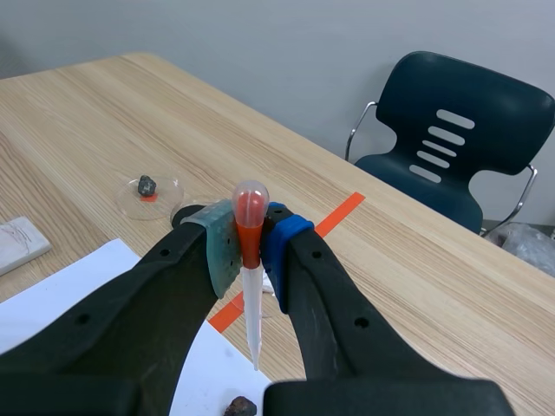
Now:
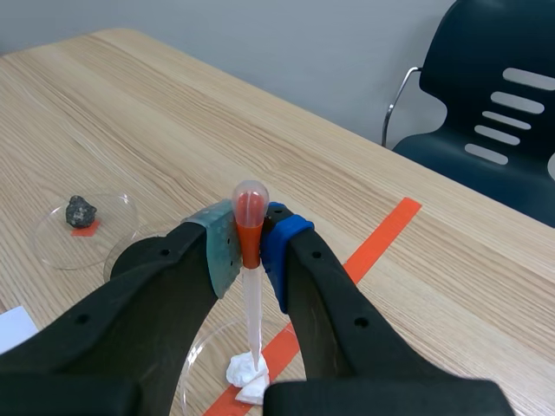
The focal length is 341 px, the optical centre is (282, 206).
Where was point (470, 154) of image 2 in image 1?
[413, 173]
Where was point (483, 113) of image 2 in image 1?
[423, 142]
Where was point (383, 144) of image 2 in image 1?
[346, 159]
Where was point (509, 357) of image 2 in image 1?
[406, 279]
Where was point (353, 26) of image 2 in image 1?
[327, 66]
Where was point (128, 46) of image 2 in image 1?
[154, 69]
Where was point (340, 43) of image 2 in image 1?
[316, 78]
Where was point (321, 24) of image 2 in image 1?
[302, 62]
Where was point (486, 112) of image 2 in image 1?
[425, 141]
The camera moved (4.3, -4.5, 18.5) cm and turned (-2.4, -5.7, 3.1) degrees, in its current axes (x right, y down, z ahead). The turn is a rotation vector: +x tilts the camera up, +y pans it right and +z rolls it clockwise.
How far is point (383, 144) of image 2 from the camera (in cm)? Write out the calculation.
Same point in image 1: (346, 159)
Lens distortion: small
With the camera's turn undone = (346, 159) rotated by (2.4, 5.7, -3.1) degrees = (379, 139)
Parallax in y = 139 - 144 = -5 px, too small to triangulate
Estimated depth ≈ 93.0 cm
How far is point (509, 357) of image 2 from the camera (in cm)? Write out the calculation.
Same point in image 1: (406, 279)
Lens distortion: small
With the camera's turn undone = (406, 279) rotated by (2.4, 5.7, -3.1) degrees = (448, 259)
Parallax in y = 259 - 357 = -98 px
Pixels from centre = 259 - 206 = 53 px
Depth = (focal length * move down - pixels from centre * move ahead) / parallax = (341 * (-4.5) - 53 * 18.5) / (-98) = (-1534.5 - 980.5) / (-98) = -2515 / (-98) = 25.7 cm
